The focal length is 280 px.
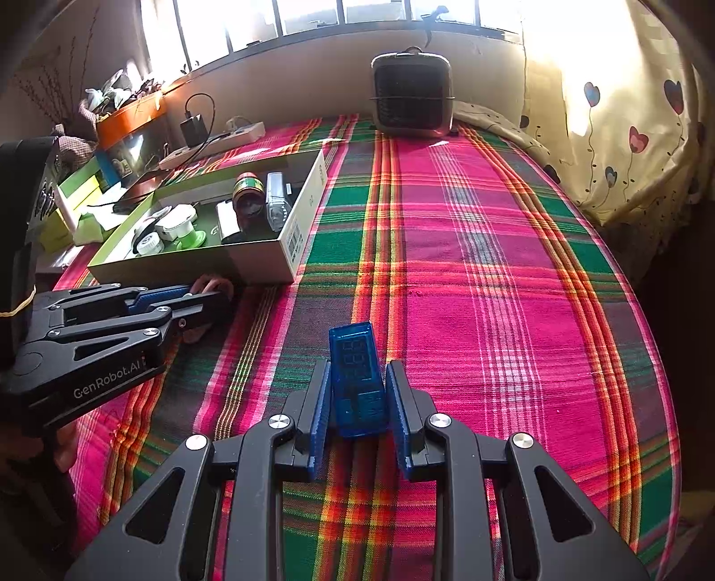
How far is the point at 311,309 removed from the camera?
0.16m

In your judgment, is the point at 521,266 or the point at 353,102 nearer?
the point at 521,266

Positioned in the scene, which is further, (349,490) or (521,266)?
(521,266)

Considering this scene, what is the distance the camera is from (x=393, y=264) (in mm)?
176

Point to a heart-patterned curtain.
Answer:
(626, 134)

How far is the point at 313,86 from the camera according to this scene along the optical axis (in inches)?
18.15

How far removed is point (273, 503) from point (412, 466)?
37mm

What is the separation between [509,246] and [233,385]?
203 mm

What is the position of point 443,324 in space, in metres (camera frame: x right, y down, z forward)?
(0.047, 0.013, 0.143)

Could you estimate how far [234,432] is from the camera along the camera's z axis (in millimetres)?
115

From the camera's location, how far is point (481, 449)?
0.07 meters

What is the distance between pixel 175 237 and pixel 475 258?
0.28 metres

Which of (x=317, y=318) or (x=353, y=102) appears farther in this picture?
(x=353, y=102)

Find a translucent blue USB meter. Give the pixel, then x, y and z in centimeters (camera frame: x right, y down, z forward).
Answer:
(352,353), at (-0.1, 2.4, 12.2)

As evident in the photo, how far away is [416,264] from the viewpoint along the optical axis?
174mm

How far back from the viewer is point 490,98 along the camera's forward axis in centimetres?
40.2

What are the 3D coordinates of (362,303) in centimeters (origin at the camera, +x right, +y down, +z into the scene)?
(0.4, 0.2, 15.9)

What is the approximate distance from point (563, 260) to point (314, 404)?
19.7 cm

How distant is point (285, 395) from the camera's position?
0.13m
